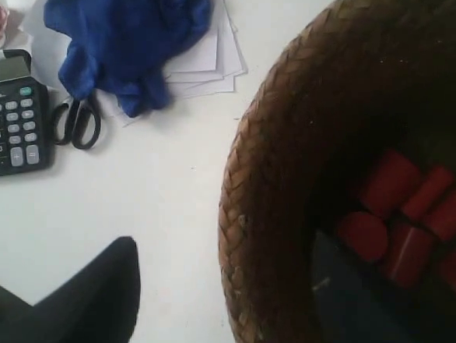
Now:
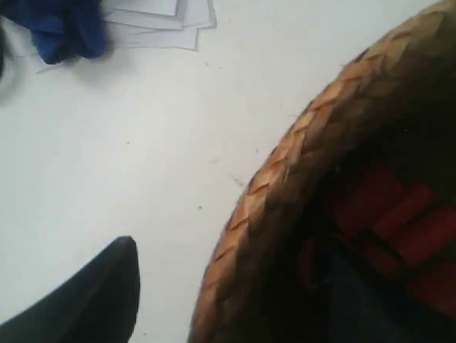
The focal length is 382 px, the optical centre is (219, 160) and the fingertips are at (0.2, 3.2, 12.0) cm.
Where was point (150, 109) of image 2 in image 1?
[205, 141]
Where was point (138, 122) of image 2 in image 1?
[198, 152]
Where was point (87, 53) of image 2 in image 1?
[156, 106]
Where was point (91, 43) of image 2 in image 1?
[158, 98]
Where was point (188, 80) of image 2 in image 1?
[231, 115]
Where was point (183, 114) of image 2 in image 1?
[230, 140]
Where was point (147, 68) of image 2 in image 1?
[200, 111]
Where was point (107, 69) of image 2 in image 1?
[172, 116]
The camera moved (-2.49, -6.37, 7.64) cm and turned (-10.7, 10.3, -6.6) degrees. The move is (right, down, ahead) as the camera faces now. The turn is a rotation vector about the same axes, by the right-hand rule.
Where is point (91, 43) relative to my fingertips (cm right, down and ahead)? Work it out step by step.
Match in image 1: (158, 98)
Lens distortion: small
Without the rotation = (158, 98) rotated by (10.7, -10.3, 6.6) degrees = (92, 5)
Parallax in y = 5 - 43 = -38 px
Pixels from centre = 5 - 160 = -155 px
Depth = (focal length * move down - pixels from centre * move ahead) / parallax = (382 * (-6.37) - (-155) * 7.64) / (-38) = (-2433.34 - (-1184.2)) / (-38) = -1249.14 / (-38) = 32.9 cm
Right of the camera = (x - centre x) * depth / focal length = (91 - 219) * 32.9 / 382 = -11.0 cm
Down from the camera = (y - centre y) * depth / focal length = (43 - 160) * 32.9 / 382 = -10.1 cm
Offset = (right, down, depth) - fingertips = (-11.0, -10.1, 32.9) - (0.2, 3.2, 12.0) = (-11.2, -13.3, 20.9) cm
Would the fingertips close on that exact spot? no
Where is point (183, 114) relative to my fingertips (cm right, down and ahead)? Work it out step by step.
Match in image 1: (230, 140)
Lens distortion: small
Without the rotation = (230, 140) rotated by (10.7, -10.3, 6.6) degrees = (167, 64)
Parallax in y = 64 - 114 = -50 px
Pixels from centre = 64 - 160 = -96 px
Depth = (focal length * move down - pixels from centre * move ahead) / parallax = (382 * (-6.37) - (-96) * 7.64) / (-50) = (-2433.34 - (-733.44)) / (-50) = -1699.9 / (-50) = 34.0 cm
Right of the camera = (x - centre x) * depth / focal length = (183 - 219) * 34.0 / 382 = -3.2 cm
Down from the camera = (y - centre y) * depth / focal length = (114 - 160) * 34.0 / 382 = -4.1 cm
Offset = (right, down, depth) - fingertips = (-3.2, -4.1, 34.0) - (0.2, 3.2, 12.0) = (-3.4, -7.3, 22.0) cm
Would the fingertips close on that exact spot? no
